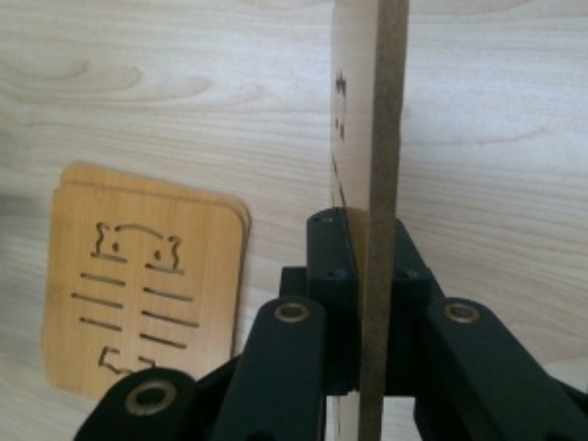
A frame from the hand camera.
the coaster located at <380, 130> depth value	6.2 cm
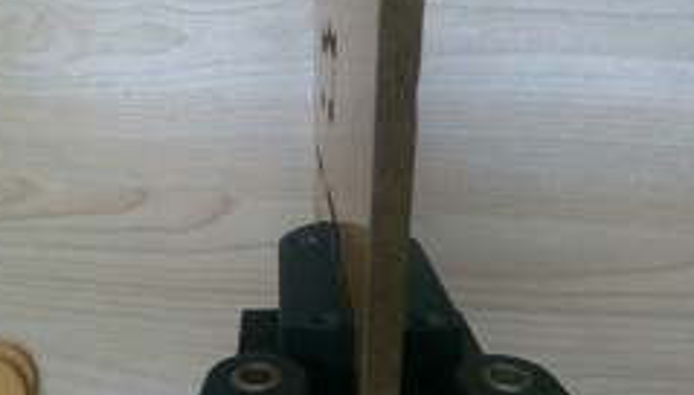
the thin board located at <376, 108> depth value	6.4 cm
